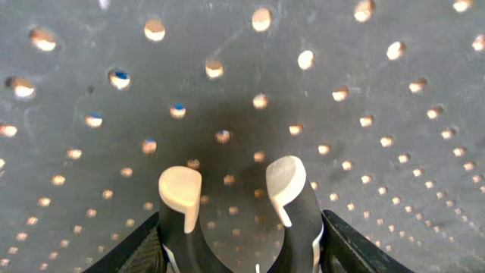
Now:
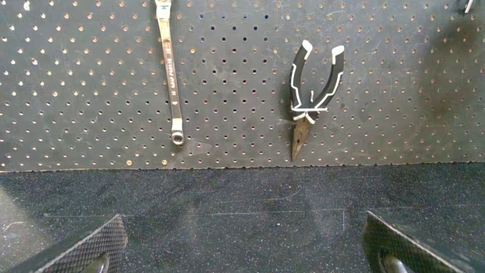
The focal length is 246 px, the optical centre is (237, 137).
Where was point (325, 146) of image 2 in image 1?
out of view
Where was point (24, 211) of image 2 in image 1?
out of view
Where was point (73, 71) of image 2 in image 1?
out of view
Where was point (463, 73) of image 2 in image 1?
out of view
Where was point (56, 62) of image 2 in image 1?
out of view
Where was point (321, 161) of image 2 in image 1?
out of view
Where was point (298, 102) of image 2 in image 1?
out of view
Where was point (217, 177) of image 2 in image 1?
out of view
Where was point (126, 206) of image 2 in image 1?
out of view
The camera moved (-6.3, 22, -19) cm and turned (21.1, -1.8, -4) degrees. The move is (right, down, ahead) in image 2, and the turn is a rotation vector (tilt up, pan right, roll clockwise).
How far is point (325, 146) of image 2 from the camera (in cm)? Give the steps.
Match in image 1: out of view, so can't triangulate
Depth ≈ 36.5 cm
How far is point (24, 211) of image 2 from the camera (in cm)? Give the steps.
Match in image 1: out of view, so can't triangulate
Depth ≈ 29.8 cm
